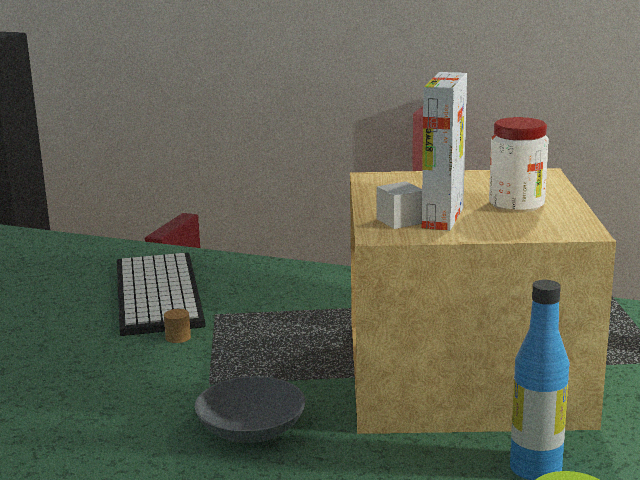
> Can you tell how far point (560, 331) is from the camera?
1.2 metres.
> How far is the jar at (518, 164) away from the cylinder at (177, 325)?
0.6 metres.
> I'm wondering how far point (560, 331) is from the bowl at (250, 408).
0.4 metres.
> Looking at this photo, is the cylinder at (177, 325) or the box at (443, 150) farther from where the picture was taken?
The cylinder.
